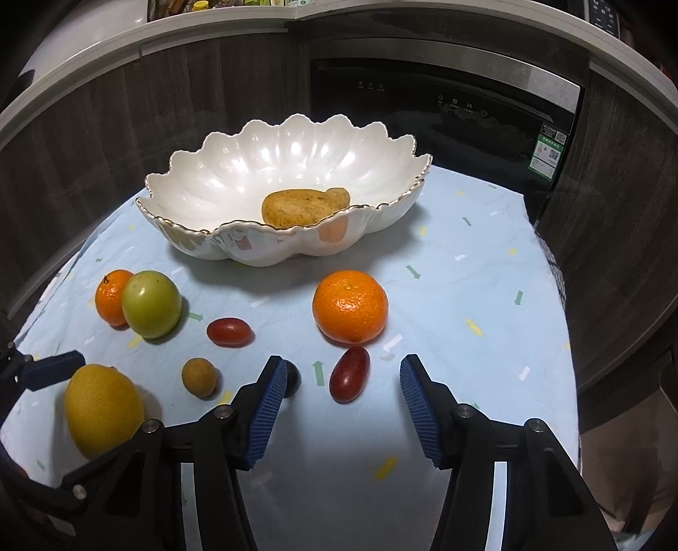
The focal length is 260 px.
Since the bowl at (237,248) won't move, the red grape tomato at (350,374) must go to the left in the image to meet it.
Looking at the image, the red grape tomato at (350,374) is positioned relative to the bowl at (237,248) in this vertical direction: down.
